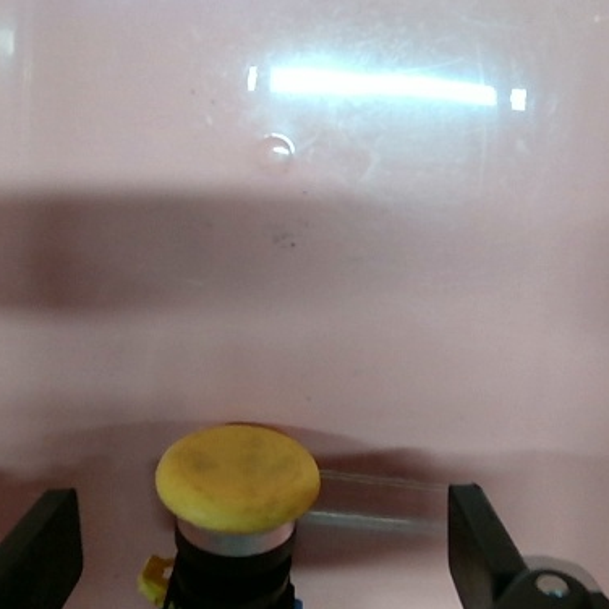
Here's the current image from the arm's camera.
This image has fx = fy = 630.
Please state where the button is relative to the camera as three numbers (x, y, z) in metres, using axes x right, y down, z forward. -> (-0.016, 0.056, 0.140)
